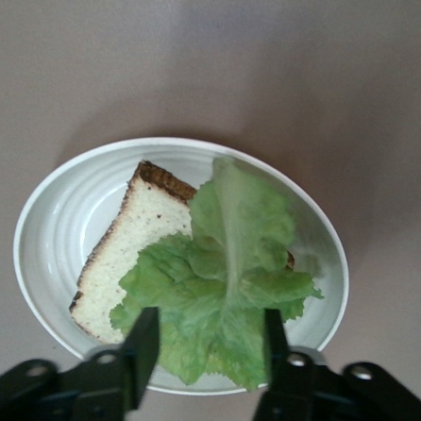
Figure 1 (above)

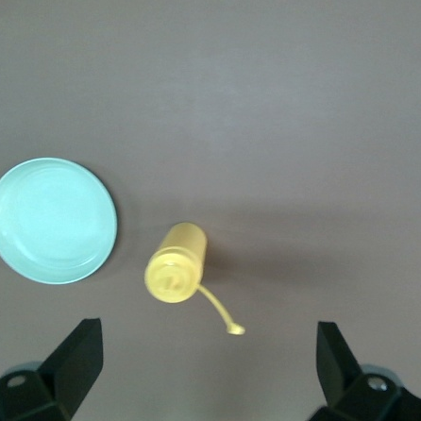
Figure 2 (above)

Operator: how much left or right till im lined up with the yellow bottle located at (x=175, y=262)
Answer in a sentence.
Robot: The left-right offset of the yellow bottle located at (x=175, y=262) with respect to the end effector is 2.2 inches left.
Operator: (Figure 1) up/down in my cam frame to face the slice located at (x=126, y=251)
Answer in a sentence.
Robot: In the wrist camera frame, the gripper points at the slice located at (x=126, y=251) by going up.
